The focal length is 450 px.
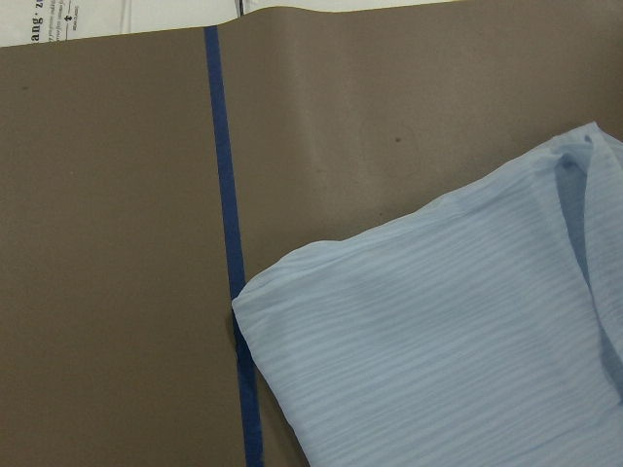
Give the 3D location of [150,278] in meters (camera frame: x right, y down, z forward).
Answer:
(-0.099, 0.026, 0.279)

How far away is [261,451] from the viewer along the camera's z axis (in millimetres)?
249

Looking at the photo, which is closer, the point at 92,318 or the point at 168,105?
the point at 92,318

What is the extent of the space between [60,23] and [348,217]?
1.256 ft

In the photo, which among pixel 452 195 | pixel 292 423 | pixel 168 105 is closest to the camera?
pixel 292 423

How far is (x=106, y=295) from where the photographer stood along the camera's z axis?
0.275m

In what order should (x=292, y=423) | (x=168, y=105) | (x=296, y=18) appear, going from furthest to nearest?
(x=296, y=18) > (x=168, y=105) > (x=292, y=423)

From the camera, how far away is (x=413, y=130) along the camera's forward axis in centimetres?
31.9

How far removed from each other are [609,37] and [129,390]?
16.78 inches

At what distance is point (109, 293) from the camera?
0.902ft

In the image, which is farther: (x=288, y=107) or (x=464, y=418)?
(x=288, y=107)

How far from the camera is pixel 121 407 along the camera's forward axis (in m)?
0.254

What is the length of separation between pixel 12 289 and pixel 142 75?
6.65 inches

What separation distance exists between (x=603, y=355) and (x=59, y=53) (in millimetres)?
420

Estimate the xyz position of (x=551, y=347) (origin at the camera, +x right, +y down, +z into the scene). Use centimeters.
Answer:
(14.3, 6.7, 27.1)

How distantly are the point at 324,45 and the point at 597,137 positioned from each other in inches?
8.08

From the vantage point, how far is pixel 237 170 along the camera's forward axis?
1.000 feet

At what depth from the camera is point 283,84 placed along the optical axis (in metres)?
0.328

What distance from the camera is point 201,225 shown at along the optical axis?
11.47 inches

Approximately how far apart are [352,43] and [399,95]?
0.057 metres

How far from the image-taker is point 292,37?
34.1 centimetres

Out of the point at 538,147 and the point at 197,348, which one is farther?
the point at 538,147

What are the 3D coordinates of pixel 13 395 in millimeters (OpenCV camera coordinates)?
(-169, 90, 254)
